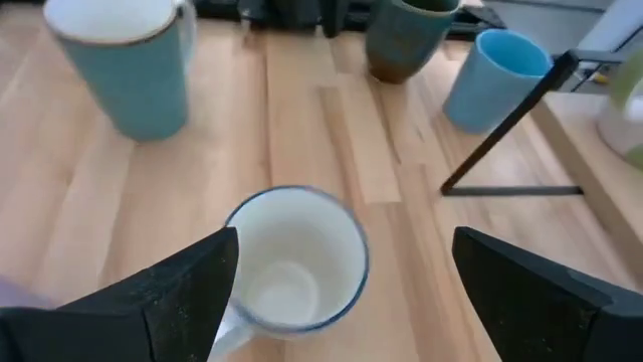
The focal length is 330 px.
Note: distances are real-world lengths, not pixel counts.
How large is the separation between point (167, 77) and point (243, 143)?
0.098m

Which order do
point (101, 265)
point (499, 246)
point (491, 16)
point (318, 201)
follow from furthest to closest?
point (491, 16), point (101, 265), point (318, 201), point (499, 246)

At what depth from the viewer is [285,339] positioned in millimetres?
253

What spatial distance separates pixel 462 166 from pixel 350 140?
12.6cm

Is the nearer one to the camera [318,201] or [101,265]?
[318,201]

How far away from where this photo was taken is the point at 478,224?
34.4cm

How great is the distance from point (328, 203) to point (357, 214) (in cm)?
12.6

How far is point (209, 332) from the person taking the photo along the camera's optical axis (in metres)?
0.085

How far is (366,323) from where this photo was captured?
0.270 meters

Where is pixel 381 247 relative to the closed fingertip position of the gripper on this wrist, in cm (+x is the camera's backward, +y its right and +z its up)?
(-20.2, 4.8, -4.3)

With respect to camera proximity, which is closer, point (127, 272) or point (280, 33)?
point (127, 272)

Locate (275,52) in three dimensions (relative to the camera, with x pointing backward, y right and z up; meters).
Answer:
(-0.451, -0.060, 0.180)

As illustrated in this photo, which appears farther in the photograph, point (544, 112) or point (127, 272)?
point (127, 272)

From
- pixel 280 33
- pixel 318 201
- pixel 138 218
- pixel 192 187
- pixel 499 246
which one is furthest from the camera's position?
pixel 280 33

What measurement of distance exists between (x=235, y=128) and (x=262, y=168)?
0.063m

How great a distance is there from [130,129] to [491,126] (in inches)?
16.33

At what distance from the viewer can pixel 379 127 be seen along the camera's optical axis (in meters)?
0.402

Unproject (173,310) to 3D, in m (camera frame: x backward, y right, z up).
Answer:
(-0.068, -0.030, -0.026)

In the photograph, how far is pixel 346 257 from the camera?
0.684 feet

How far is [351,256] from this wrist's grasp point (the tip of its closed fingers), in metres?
0.099

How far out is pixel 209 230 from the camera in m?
0.293

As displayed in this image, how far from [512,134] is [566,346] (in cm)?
43.5

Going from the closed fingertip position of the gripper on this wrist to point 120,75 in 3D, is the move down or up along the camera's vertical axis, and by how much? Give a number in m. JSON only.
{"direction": "up", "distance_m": 0.104}

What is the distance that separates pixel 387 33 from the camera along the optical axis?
0.386 m

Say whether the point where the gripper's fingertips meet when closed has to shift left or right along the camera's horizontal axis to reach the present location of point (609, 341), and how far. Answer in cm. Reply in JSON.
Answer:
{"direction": "right", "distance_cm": 4.0}

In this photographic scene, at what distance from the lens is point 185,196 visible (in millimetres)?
308

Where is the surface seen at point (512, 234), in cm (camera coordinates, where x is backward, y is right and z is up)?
(-34.3, 20.5, -5.5)
